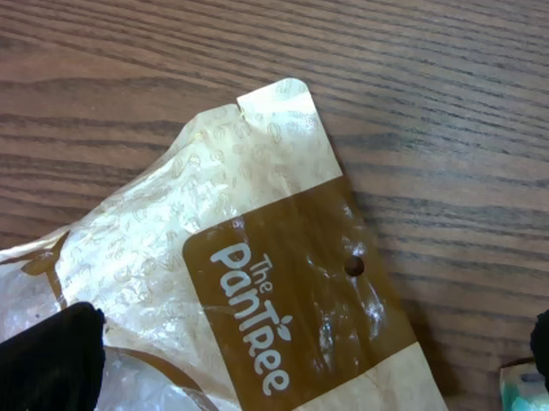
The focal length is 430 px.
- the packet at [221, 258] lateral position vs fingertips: Left 3.9 cm
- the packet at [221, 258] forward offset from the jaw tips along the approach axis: 5.4 cm
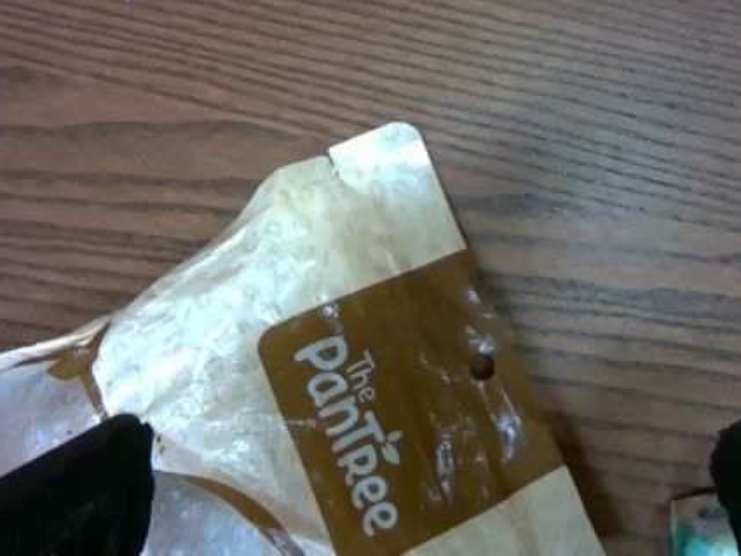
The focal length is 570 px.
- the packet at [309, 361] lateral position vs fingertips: Left 3.8 cm
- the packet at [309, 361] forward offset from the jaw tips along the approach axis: 5.3 cm
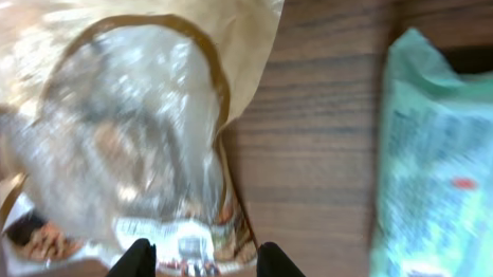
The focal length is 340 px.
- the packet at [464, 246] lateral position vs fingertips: Right 9.1 cm
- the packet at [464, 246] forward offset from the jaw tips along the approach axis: 2.4 cm
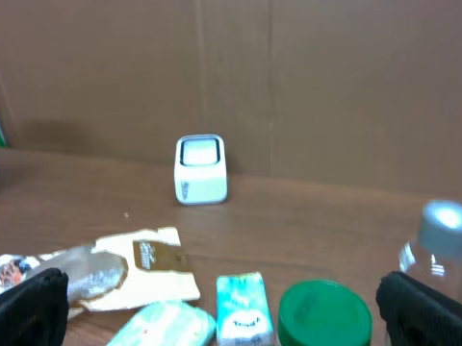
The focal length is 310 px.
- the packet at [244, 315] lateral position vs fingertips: Right 1.1 cm
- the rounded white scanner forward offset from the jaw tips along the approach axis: 40.0 cm
